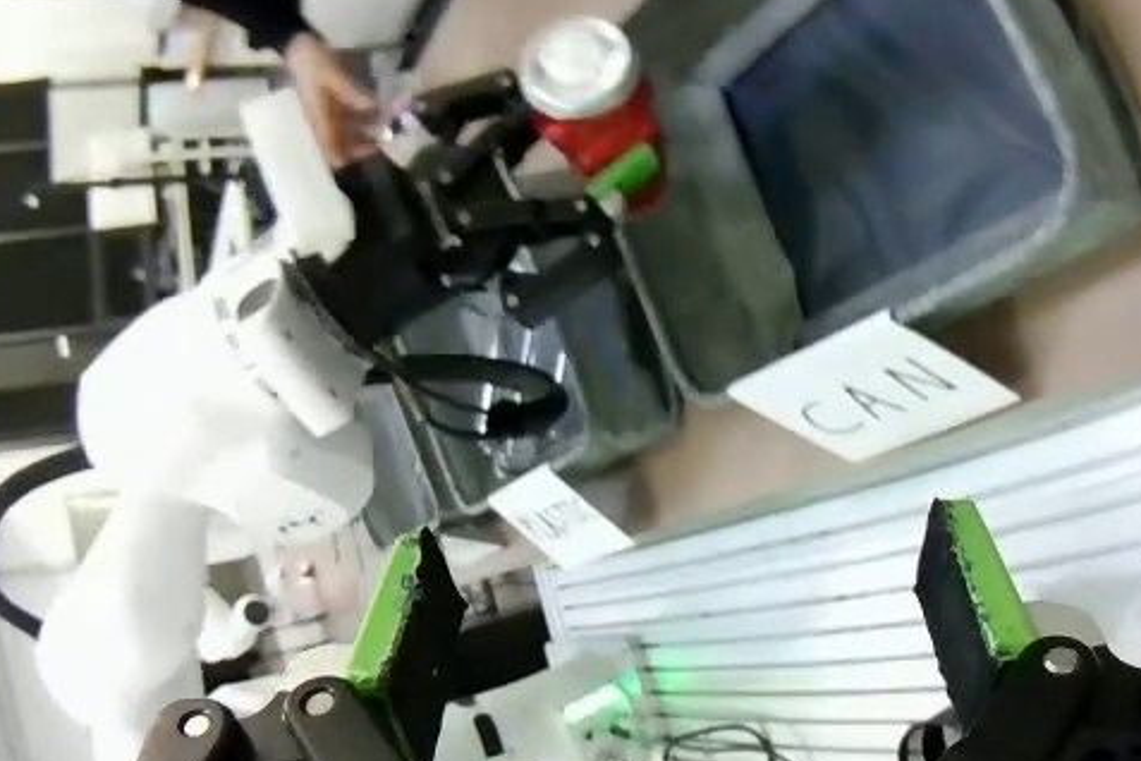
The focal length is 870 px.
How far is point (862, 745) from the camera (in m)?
0.67
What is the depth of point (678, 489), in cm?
66.8
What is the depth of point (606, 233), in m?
0.40
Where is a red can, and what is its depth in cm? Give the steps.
Position in the image: (582, 82)
Opposite edges: (537, 118), (641, 75)
Size in pixels = sqrt((641 - 537)**2 + (118 - 75)**2) = 113 px
Real size ~ 5.0 cm
Distance from the camera = focal length * real size / size in pixels = 870 * 5.0 / 113 = 38.5 cm
